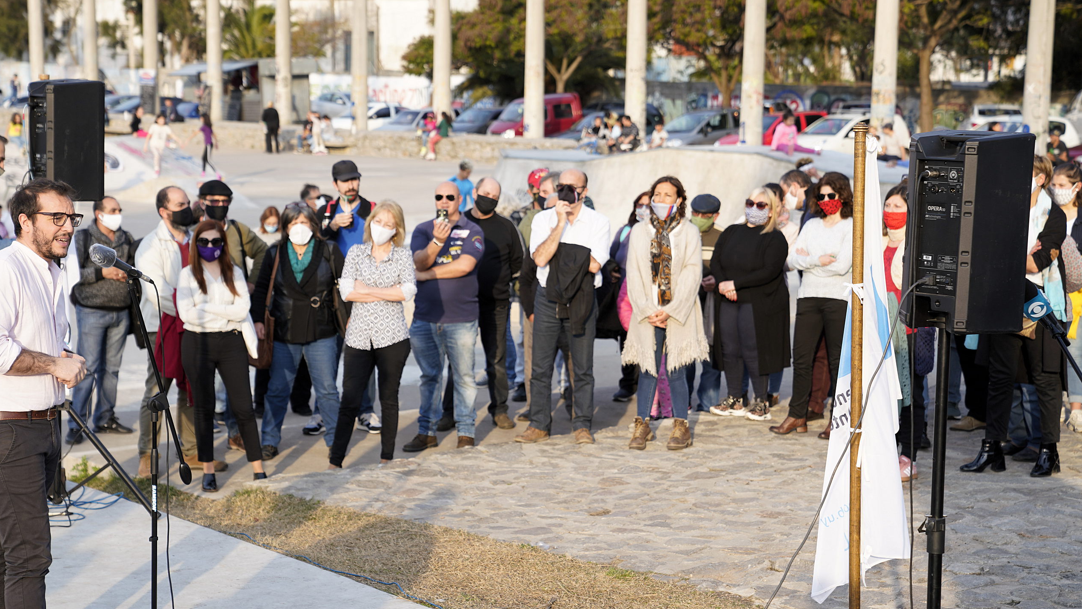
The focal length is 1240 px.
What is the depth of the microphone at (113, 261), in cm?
488.3
